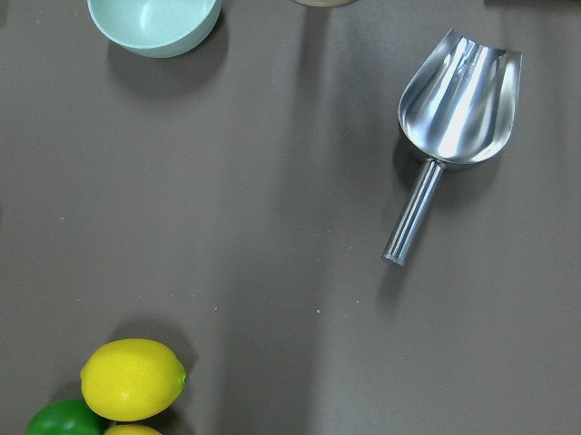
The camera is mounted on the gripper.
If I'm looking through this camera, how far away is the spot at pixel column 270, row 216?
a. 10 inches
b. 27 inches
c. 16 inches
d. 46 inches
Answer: c
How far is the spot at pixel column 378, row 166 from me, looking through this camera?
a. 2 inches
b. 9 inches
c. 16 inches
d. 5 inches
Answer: c
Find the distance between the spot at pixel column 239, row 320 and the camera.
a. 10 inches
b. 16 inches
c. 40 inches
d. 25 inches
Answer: b
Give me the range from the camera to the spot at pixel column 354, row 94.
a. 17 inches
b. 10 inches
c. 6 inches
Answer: a
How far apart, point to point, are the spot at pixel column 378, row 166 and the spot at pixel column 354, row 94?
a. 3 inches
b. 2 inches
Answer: a
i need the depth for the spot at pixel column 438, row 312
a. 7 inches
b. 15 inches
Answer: b
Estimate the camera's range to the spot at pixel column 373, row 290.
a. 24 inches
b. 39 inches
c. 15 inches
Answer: c
